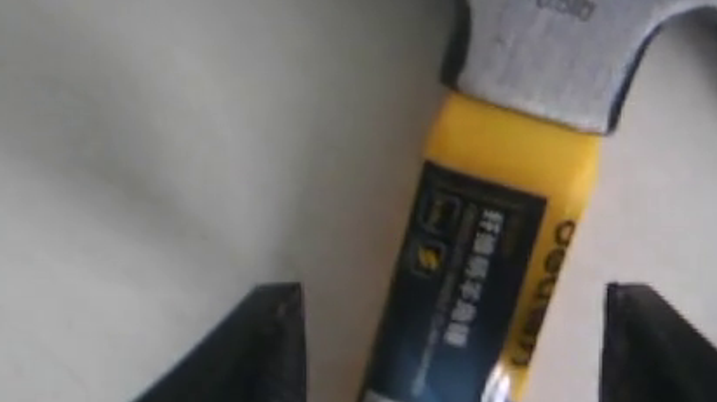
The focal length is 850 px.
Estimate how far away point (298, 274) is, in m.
0.141
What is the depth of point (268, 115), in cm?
13.7
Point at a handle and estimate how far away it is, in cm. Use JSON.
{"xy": [505, 187], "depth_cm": 11.9}
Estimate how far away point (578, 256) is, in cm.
14.3
